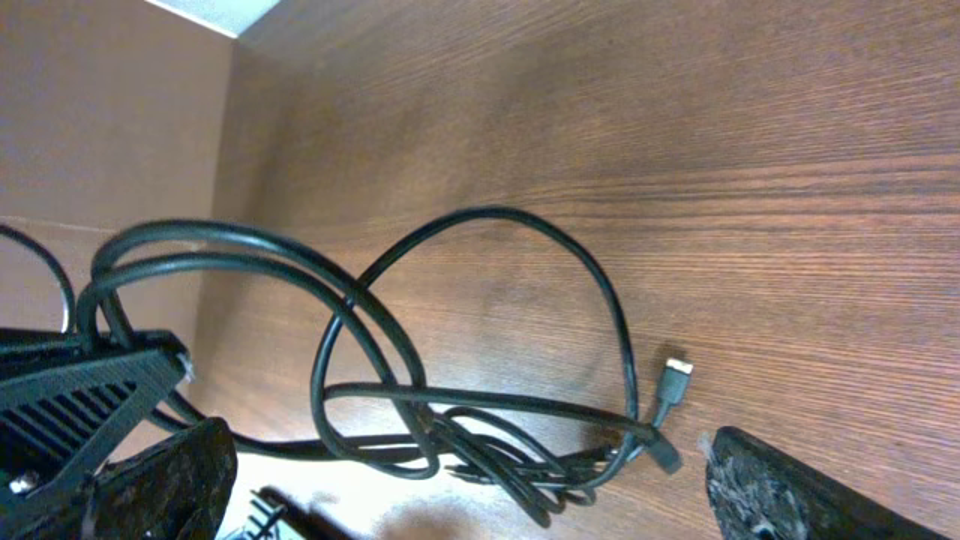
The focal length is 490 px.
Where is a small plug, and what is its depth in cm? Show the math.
Location: (675, 377)
Edge pixels: (659, 427), (681, 360)
Apparent size = √((681 − 659)² + (427 − 360)²) = 71 px
Actual size ≈ 4.4 cm
Distance from the camera = focal length × actual size / apparent size = 490 × 4.4 / 71 = 30.4 cm
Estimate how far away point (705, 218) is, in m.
0.294
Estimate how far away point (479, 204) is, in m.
0.430
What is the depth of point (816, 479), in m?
0.070
